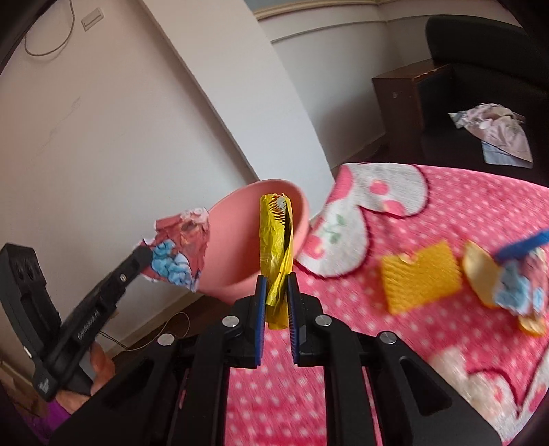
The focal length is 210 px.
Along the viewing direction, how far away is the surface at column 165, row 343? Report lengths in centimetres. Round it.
6

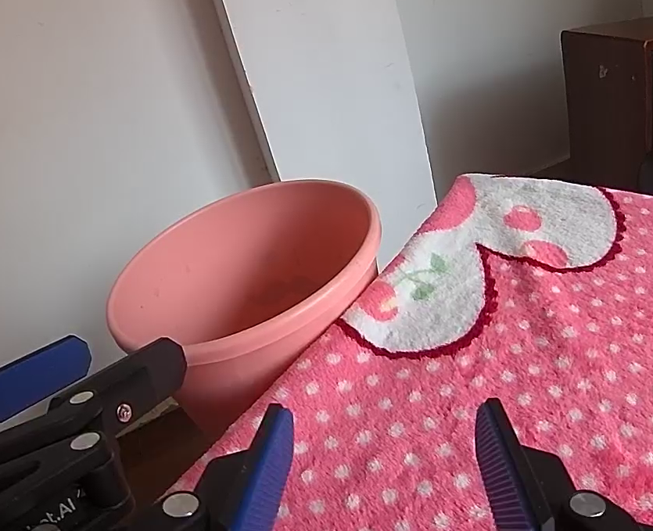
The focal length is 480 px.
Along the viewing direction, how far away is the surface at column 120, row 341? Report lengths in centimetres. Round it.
31

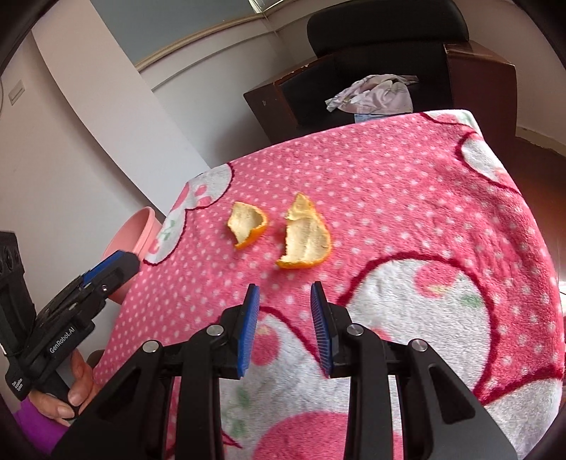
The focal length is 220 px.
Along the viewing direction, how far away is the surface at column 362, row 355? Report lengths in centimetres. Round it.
6

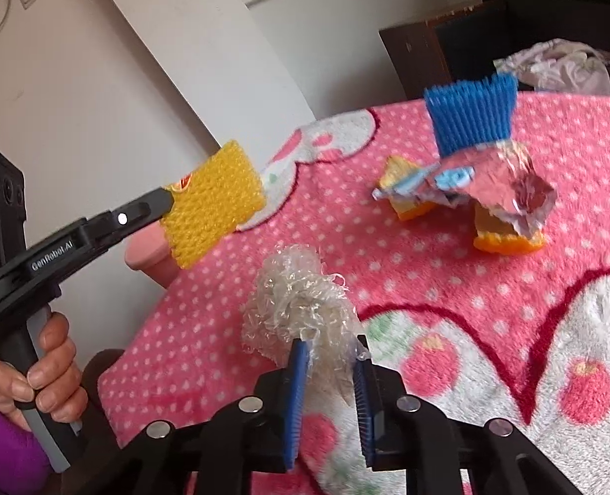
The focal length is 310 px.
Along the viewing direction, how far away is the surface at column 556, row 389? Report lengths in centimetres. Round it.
9

